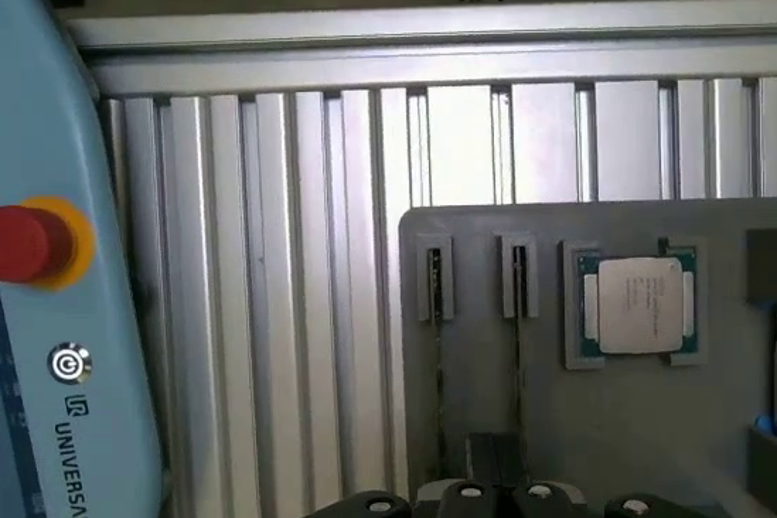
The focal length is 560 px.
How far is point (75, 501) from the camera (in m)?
0.231
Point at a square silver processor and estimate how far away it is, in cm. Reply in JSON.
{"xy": [641, 290], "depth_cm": 24.5}
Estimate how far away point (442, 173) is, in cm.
26.5
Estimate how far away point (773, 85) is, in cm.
26.5
